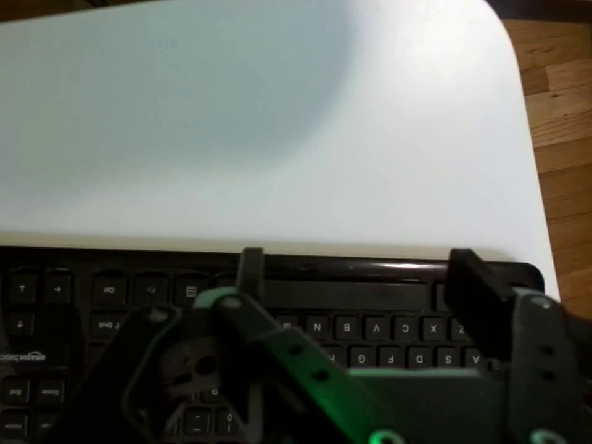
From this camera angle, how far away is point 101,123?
0.276 meters

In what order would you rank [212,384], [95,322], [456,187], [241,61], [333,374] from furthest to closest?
[456,187], [241,61], [95,322], [212,384], [333,374]

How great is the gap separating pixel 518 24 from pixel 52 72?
3.690ft

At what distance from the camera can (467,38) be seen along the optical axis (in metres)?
0.316

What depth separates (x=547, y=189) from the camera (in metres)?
1.116

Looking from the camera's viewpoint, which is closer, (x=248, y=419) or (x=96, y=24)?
(x=248, y=419)

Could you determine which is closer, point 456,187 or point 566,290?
point 456,187

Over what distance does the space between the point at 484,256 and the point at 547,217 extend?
36.53 inches

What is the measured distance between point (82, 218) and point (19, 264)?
0.144 feet

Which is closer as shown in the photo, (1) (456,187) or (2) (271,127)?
(2) (271,127)

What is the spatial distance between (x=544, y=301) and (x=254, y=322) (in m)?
0.078

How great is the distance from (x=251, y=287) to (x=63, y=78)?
0.220 metres

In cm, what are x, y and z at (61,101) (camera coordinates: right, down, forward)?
(-14.5, -7.5, 27.2)

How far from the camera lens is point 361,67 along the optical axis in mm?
304

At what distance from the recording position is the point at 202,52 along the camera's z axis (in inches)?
11.27

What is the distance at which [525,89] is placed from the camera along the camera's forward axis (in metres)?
1.101

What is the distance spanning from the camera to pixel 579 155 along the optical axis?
3.705ft

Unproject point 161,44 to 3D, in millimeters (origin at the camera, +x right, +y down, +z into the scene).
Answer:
(-85, -112, 282)

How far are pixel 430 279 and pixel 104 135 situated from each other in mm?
227

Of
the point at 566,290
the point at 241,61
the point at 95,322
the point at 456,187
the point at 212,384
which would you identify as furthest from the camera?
the point at 566,290

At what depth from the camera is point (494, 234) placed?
32.0 cm

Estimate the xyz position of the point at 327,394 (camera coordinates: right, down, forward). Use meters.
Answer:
(0.005, 0.031, 0.080)

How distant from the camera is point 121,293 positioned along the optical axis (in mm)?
262
